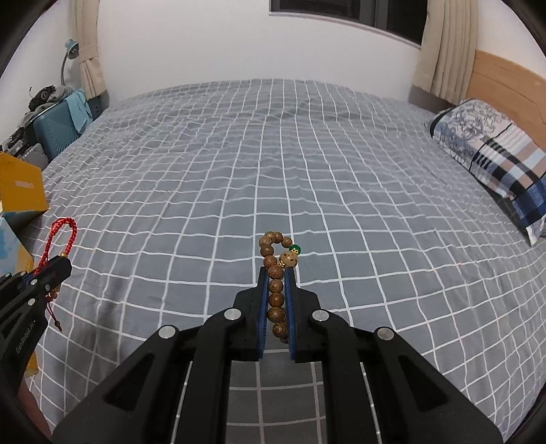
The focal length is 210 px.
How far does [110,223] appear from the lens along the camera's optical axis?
261mm

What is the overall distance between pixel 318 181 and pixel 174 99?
2.597ft

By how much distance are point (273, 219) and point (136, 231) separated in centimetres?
20.4

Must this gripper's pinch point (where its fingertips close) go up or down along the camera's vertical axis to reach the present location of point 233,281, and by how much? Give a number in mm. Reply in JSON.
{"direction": "down", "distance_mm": 26}

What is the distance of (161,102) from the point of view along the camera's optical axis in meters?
0.709

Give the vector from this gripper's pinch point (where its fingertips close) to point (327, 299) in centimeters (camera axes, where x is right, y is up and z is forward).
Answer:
(5.0, -4.3, 7.8)

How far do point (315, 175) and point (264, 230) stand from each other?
7.14 inches

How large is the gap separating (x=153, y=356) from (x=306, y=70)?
1085mm

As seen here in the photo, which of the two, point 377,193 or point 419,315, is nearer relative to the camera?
point 419,315

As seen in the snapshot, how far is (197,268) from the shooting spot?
22.3cm

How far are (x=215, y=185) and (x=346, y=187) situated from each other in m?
0.235

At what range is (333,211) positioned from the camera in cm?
31.2

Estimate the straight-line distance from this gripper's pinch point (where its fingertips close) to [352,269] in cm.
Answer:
13.6

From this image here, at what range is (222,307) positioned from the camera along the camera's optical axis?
0.194 metres

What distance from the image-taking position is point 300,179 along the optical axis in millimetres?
380

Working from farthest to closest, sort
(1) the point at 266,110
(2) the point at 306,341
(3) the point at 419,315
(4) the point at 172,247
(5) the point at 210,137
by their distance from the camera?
(1) the point at 266,110 > (5) the point at 210,137 > (4) the point at 172,247 > (3) the point at 419,315 > (2) the point at 306,341

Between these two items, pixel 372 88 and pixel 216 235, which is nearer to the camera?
pixel 216 235

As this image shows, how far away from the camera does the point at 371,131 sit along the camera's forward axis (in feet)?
1.997

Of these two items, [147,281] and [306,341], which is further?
[147,281]

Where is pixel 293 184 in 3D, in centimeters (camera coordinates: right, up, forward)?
(2.6, 6.6, 36.3)

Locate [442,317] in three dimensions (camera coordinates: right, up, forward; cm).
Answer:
(20.2, -11.7, 18.1)

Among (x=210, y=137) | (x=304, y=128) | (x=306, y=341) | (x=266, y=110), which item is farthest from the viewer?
(x=266, y=110)

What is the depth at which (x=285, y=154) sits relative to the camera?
45.4 cm

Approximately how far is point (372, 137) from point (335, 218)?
430 mm

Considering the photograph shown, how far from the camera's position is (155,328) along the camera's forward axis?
0.166m

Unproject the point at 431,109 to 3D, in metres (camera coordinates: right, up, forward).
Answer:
(0.870, 0.642, 0.832)

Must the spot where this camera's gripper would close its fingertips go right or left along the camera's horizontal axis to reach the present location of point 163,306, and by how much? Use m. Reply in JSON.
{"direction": "left", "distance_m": 0.121}
